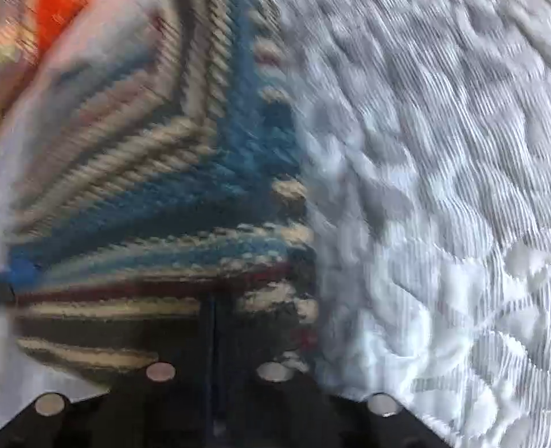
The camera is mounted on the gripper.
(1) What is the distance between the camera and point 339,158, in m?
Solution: about 0.149 meters
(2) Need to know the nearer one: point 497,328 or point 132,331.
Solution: point 497,328
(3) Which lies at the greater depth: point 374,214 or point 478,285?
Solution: point 374,214
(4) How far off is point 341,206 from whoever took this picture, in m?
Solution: about 0.143 meters
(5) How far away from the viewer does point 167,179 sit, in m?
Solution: about 0.136 meters
